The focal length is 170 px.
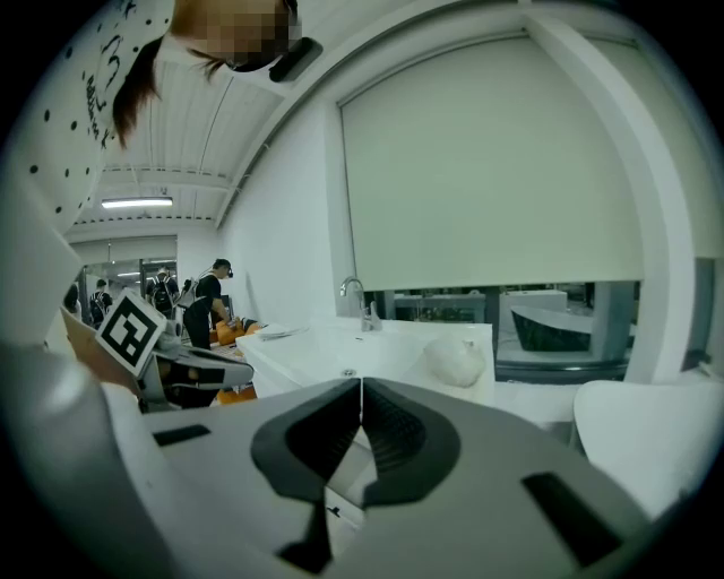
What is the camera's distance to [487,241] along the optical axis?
62.2cm

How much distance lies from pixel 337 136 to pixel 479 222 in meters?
1.18

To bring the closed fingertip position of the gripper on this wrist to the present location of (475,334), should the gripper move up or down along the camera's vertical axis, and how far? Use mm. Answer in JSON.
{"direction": "down", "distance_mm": 95}

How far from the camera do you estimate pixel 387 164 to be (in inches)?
33.75

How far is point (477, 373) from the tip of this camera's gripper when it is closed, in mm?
350

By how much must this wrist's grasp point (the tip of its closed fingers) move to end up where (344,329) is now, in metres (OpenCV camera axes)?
(-0.082, 0.143, 0.736)

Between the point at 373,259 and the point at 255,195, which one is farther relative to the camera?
the point at 255,195

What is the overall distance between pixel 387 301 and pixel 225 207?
3.45 meters

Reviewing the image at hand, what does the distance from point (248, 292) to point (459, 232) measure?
241.6 cm

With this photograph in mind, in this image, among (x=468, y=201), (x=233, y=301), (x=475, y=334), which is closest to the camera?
(x=475, y=334)

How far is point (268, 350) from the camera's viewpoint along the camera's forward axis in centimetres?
69.6

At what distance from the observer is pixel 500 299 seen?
65.8 cm

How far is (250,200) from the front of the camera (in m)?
1.83

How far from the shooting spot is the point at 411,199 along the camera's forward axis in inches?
31.80

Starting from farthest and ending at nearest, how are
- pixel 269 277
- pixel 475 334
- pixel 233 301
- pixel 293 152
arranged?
pixel 233 301 > pixel 269 277 > pixel 293 152 > pixel 475 334

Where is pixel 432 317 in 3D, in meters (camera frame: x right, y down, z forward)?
(0.620, 0.232, 1.422)

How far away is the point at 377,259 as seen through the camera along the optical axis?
38.66 inches

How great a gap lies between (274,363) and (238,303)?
273.0 centimetres

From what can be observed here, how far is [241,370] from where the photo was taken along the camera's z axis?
18.1 cm

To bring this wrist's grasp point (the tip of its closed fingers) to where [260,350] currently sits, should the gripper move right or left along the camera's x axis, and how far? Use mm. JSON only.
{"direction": "left", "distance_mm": 454}

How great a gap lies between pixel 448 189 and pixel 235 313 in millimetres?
3553

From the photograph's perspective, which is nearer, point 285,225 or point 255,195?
point 285,225

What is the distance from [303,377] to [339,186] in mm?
1129

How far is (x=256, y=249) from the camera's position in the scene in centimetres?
171.8

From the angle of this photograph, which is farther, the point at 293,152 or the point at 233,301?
the point at 233,301

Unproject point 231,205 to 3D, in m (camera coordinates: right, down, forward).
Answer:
(-2.476, -1.625, 2.554)

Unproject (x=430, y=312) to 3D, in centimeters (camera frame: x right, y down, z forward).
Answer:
(60.1, 19.3, 143.2)
